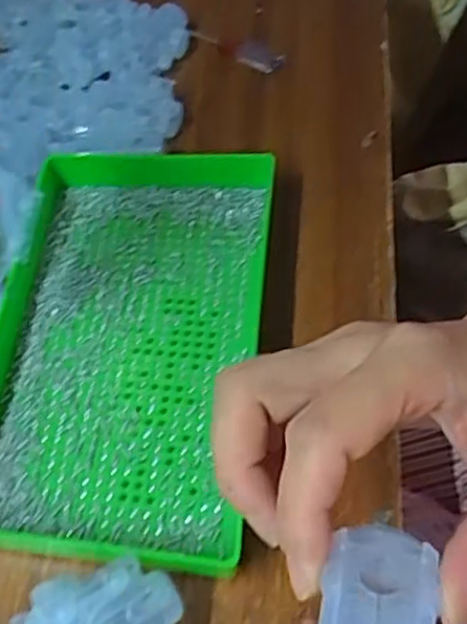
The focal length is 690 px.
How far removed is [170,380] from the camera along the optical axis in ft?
1.244

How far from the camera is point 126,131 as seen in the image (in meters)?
0.464

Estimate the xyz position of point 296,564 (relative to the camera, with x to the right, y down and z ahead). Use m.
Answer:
(0.017, 0.070, 0.191)

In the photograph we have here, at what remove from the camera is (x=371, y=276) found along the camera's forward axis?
0.420m

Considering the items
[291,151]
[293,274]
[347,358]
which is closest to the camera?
[347,358]

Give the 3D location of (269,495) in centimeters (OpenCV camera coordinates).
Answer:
(1.0, 5.4, 20.4)

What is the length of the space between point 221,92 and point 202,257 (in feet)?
0.519

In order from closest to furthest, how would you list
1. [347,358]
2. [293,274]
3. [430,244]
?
[347,358], [293,274], [430,244]

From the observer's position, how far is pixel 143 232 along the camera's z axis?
0.432 meters

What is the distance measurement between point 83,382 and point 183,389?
5.7 cm

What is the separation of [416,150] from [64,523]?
102.5cm

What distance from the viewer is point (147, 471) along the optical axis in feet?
1.159

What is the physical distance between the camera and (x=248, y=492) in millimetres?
204

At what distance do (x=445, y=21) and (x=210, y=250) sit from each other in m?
0.485

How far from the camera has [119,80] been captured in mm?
495

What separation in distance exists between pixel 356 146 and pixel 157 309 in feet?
0.584

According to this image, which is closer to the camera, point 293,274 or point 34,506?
point 34,506

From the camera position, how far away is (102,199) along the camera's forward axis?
0.447 m

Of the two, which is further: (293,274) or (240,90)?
(240,90)

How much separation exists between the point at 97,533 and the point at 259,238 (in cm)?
19.4

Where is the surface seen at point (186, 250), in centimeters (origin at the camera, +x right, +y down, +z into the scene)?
(-2.9, -3.7, 42.3)

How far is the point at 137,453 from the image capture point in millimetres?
358

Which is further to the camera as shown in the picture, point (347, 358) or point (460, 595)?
point (347, 358)
